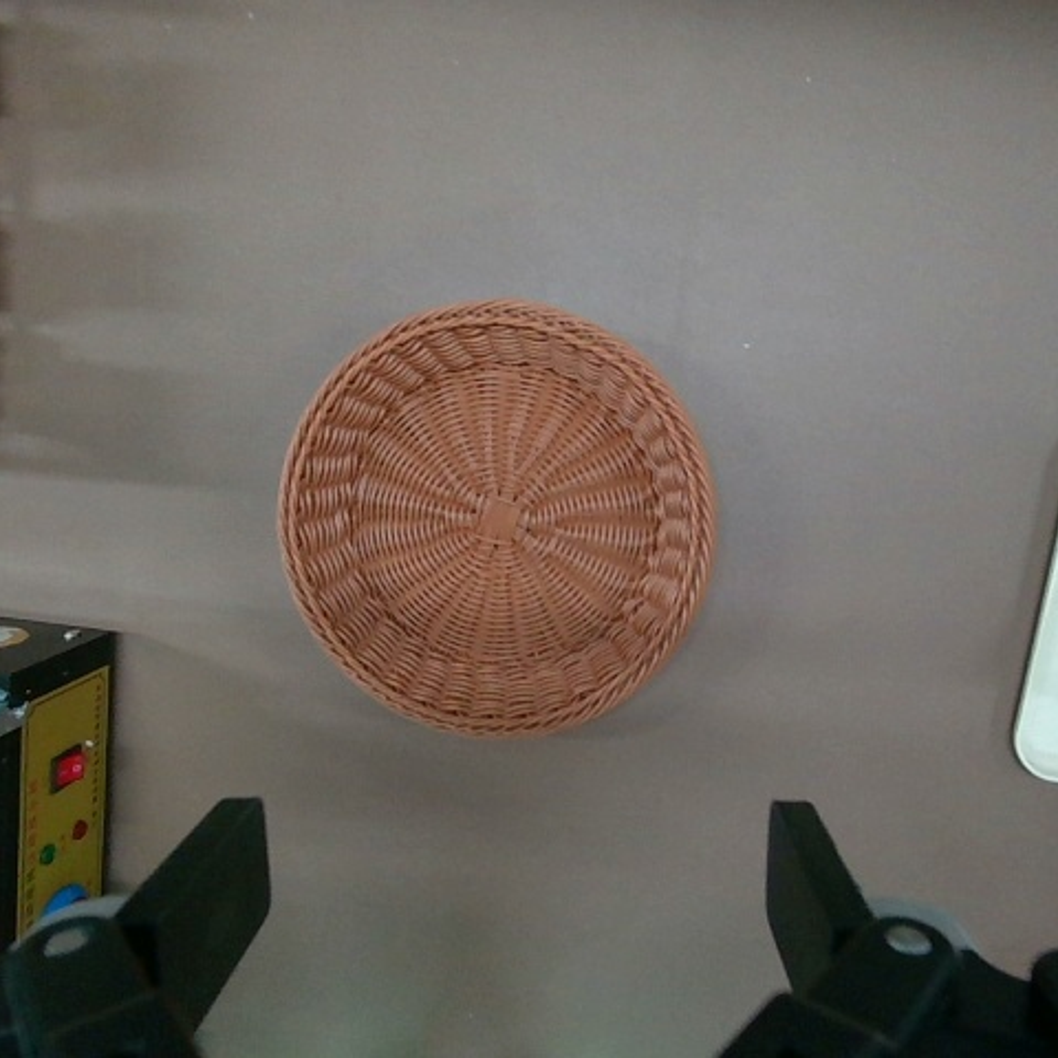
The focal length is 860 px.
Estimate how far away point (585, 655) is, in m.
0.61
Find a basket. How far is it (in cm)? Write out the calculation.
Position in the image: (497, 497)
Endpoints: (281, 519), (713, 519)
Apparent size = 713 - 281 = 432 px
Actual size ≈ 28.8 cm
Depth = focal length × actual size / apparent size = 860 × 28.8 / 432 = 57.3 cm
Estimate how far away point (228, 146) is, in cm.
59.5
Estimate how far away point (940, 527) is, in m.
0.62
